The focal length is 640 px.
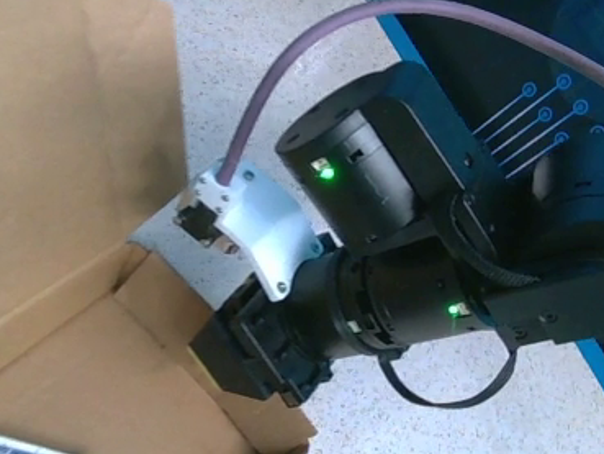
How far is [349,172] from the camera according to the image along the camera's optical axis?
255 mm

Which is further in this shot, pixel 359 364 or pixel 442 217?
pixel 359 364

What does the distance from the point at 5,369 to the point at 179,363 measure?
109mm

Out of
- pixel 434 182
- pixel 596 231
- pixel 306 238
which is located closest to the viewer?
pixel 596 231

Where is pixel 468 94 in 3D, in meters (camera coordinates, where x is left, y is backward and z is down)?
(-0.220, -0.846, -0.174)

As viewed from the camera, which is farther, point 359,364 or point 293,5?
point 293,5

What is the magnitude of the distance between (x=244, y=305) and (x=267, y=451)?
137mm

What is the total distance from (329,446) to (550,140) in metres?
0.502

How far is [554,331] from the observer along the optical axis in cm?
24.4

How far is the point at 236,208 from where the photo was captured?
32.5 cm

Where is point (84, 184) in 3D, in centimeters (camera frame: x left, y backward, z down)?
(11.9, -35.0, -2.3)

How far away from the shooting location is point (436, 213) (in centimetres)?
25.9

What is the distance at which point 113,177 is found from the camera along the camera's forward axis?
36.7 cm

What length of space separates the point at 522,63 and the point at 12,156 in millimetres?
656

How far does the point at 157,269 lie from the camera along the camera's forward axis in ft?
1.314

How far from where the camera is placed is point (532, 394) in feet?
2.083

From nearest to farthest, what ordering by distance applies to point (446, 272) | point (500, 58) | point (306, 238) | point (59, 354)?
point (446, 272) < point (306, 238) < point (59, 354) < point (500, 58)

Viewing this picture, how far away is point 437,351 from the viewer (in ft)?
1.915

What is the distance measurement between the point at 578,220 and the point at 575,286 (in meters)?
0.024

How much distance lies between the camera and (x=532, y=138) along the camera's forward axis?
0.794m

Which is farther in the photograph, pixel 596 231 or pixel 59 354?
pixel 59 354

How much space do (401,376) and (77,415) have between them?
10.91 inches

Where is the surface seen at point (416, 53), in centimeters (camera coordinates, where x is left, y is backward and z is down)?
(-15.7, -88.3, -23.7)
